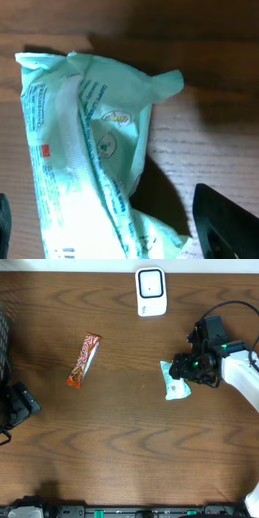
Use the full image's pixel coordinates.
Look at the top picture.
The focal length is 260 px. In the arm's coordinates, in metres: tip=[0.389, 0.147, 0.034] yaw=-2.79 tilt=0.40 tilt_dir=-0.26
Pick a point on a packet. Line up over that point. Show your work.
Packet: pixel (84, 167)
Where the gripper would land: (98, 205)
Error right in the image ≈ -0.006 m
Error up in the image ≈ 0.015 m
Image right, in the arm's axes = (cos(yaw), sin(yaw)) = (cos(-2.79), sin(-2.79)) = (-0.939, -0.344)
Image up, in the arm's axes = (-sin(yaw), cos(yaw)) = (0.344, -0.939)
Move = error right × image right + error up × image up = -0.006 × (-0.939, -0.344) + 0.015 × (0.344, -0.939) = (0.011, -0.012) m
New position = tip + move = (0.389, 0.147) + (0.011, -0.012) = (0.400, 0.135) m
Distance to move = √(0.011² + (-0.012)²) = 0.016 m
Lined up before the move (within 0.02 m)? 0.016 < 0.02, so yes
